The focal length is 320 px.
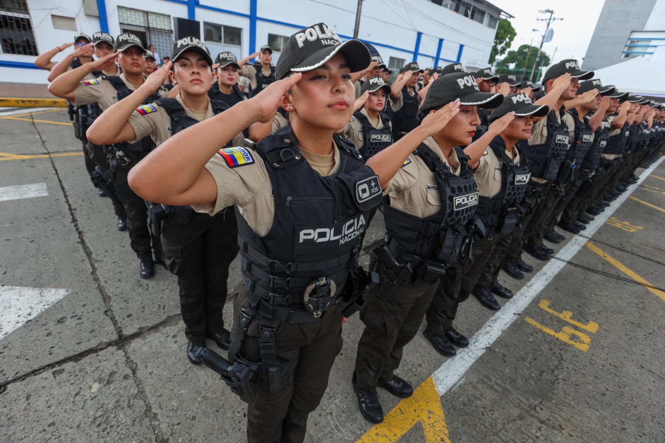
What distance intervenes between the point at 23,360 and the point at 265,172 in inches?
109

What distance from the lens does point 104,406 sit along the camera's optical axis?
2293 millimetres

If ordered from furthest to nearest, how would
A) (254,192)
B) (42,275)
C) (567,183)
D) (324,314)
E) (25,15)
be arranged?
1. (25,15)
2. (567,183)
3. (42,275)
4. (324,314)
5. (254,192)

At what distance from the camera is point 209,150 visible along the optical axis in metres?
1.11

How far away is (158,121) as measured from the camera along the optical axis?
249 centimetres

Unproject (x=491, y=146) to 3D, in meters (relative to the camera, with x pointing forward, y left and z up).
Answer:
(3.01, -1.49, 0.70)

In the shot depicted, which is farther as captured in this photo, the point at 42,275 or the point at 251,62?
the point at 251,62

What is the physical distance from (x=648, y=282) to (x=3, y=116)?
50.8 ft

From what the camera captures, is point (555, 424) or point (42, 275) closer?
point (555, 424)

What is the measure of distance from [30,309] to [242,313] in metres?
2.79

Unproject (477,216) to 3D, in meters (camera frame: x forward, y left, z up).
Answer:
(2.95, -1.33, 0.04)

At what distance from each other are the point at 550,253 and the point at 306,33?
18.7 feet

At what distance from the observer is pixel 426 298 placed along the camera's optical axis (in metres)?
2.46

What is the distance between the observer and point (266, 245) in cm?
146

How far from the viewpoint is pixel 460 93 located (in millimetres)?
2203

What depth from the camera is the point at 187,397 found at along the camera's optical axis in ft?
8.01

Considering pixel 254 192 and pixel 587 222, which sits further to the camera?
pixel 587 222

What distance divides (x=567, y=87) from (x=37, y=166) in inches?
351

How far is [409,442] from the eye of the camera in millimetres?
2381

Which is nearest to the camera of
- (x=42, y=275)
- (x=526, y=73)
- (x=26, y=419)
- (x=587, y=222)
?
(x=26, y=419)

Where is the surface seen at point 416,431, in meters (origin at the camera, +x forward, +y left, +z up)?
(2.46, -0.64, -1.61)

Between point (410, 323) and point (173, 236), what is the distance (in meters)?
1.95

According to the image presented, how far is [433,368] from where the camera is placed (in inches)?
120
